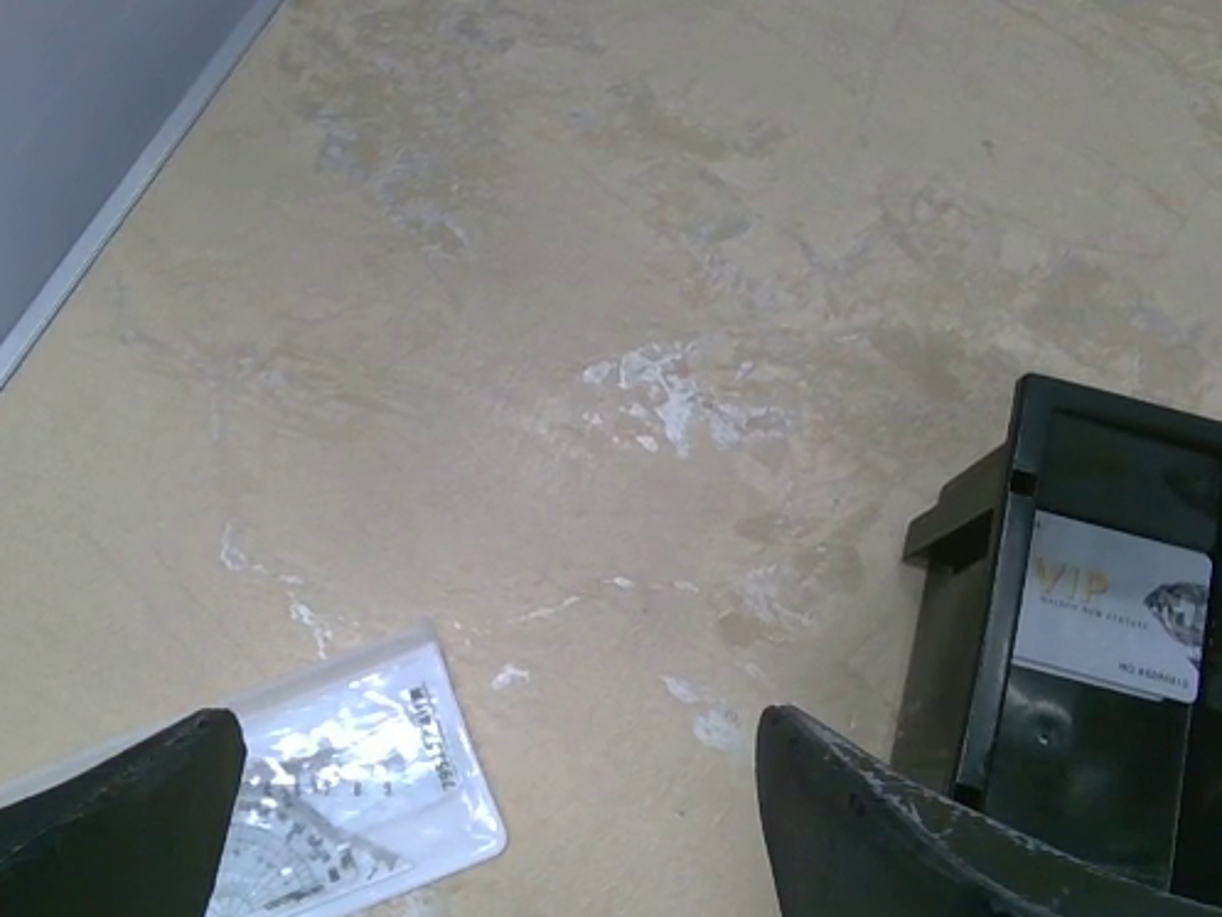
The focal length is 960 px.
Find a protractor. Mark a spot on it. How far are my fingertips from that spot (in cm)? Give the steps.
Where the fingertips would meet: at (495, 730), depth ≈ 14.8 cm
Protractor: at (315, 797), depth ≈ 31.9 cm
Ahead = object depth - fingertip depth = 31.9 - 14.8 = 17.1 cm
Right of the fingertips ≈ -6.9 cm
Down from the fingertips ≈ 5.1 cm
Straight-line distance = sqrt(ahead^2 + right^2 + down^2) = sqrt(17.1^2 + (-6.9)^2 + 5.1^2) = 19.1 cm
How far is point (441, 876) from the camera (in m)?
0.316
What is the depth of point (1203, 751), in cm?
32.0
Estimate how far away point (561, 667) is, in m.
0.333
